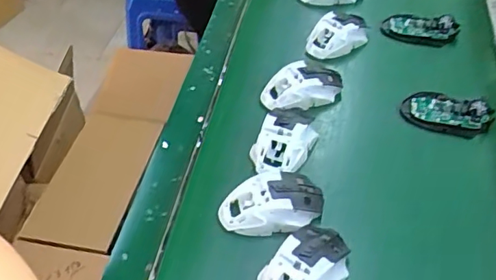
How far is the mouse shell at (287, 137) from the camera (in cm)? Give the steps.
Edges: (252, 144), (314, 144)
Actual size ≈ 7.6 cm
Size in the image = 314 − 252 = 62 px
Focal length ≈ 530 px
Depth = focal length × actual size ÷ size in the image = 530 × 7.6 ÷ 62 = 65.0 cm
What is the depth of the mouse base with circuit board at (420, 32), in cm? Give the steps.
Edges: (380, 30), (460, 30)
Actual size ≈ 12.5 cm
Size in the image = 460 − 380 = 80 px
Depth = focal length × actual size ÷ size in the image = 530 × 12.5 ÷ 80 = 82.8 cm
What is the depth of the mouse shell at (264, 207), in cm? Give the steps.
Edges: (217, 212), (323, 195)
Actual size ≈ 11.9 cm
Size in the image = √((323 − 217)² + (212 − 195)²) = 107 px
Depth = focal length × actual size ÷ size in the image = 530 × 11.9 ÷ 107 = 58.9 cm
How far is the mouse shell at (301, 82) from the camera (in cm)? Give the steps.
Edges: (263, 89), (342, 87)
Actual size ≈ 10.8 cm
Size in the image = √((342 − 263)² + (89 − 87)²) = 79 px
Depth = focal length × actual size ÷ size in the image = 530 × 10.8 ÷ 79 = 72.5 cm
